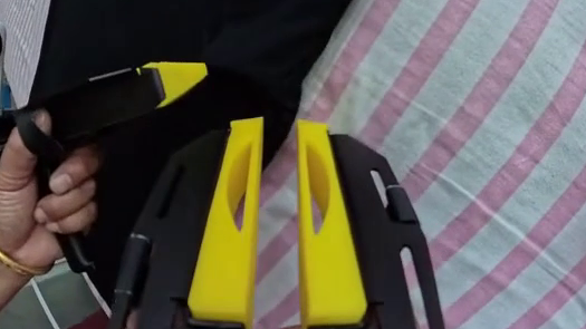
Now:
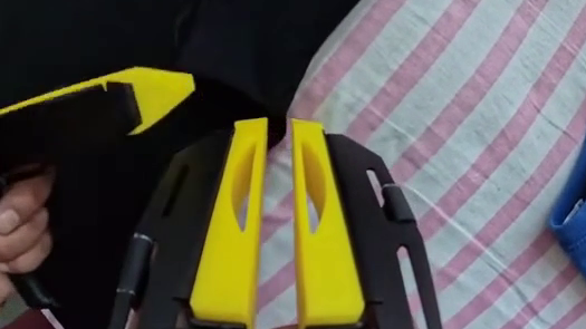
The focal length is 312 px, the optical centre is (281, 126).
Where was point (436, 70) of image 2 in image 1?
[464, 40]
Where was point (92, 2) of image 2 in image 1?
[134, 21]
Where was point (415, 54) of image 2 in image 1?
[438, 25]
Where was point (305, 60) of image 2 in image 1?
[319, 47]
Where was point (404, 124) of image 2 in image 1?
[433, 105]
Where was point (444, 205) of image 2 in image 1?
[487, 198]
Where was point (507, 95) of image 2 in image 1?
[551, 60]
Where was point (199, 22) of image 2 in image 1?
[222, 25]
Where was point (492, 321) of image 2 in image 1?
out of view
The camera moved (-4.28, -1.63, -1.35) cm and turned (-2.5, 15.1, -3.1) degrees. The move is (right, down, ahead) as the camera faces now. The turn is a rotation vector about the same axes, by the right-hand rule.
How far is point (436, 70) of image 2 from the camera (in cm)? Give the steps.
In image 1: (464, 40)
Lens distortion: too large to triangulate
Depth ~ 20.6 cm
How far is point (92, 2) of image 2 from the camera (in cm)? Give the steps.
In image 1: (134, 21)
Lens distortion: too large to triangulate
Depth ~ 29.1 cm
